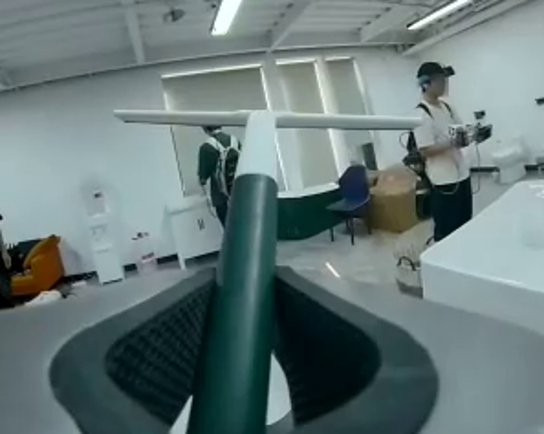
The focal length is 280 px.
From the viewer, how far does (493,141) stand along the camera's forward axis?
155.60 inches

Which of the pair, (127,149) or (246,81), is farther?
(246,81)

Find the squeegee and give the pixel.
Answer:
(250,196)

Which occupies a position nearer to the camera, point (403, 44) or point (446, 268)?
point (446, 268)

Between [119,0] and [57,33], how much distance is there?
86.4 centimetres

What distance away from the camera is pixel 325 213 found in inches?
146.74

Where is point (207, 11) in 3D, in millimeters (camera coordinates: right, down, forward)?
(-671, -2152, 2336)

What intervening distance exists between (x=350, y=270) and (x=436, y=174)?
3.973 ft

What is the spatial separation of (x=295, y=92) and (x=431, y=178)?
2877 millimetres

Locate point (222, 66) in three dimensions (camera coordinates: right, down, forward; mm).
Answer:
(-701, -2127, 3502)

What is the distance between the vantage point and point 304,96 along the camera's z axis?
4112 millimetres

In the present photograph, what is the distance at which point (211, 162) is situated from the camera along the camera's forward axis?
2609 mm

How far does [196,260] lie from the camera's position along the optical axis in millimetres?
3494

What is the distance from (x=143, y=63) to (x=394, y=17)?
363.2cm

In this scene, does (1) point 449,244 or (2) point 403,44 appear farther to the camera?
(2) point 403,44

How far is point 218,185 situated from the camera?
2.664 m

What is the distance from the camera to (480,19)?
2.916 m

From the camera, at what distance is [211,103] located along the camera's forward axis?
358.8 centimetres
